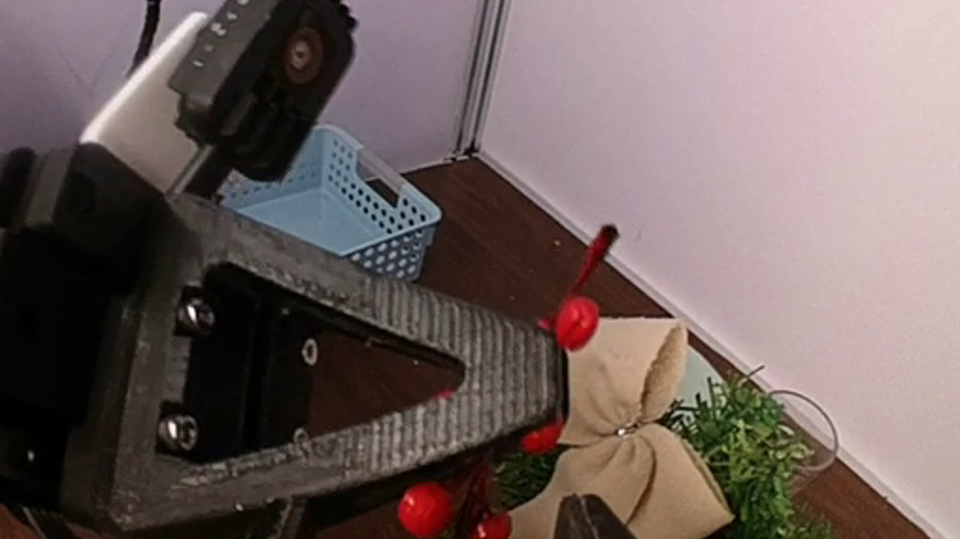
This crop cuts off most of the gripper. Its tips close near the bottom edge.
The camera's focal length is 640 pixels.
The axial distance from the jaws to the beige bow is 8.0cm.
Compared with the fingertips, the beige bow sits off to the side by 6.6cm right.
